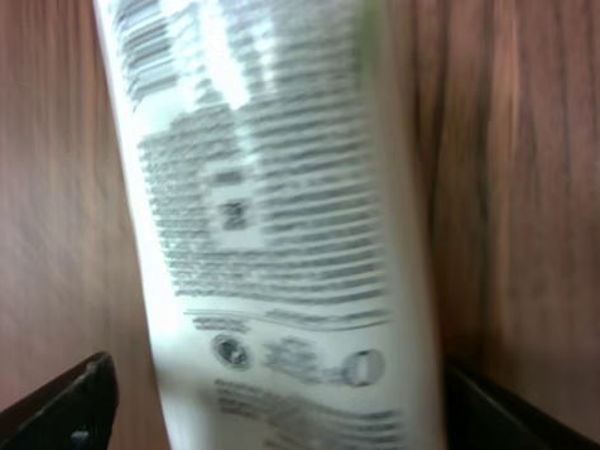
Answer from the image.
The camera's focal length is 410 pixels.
required gripper move to reach the printed tube at x=274, y=216:
Right: 0cm, up: 4cm, back: 0cm
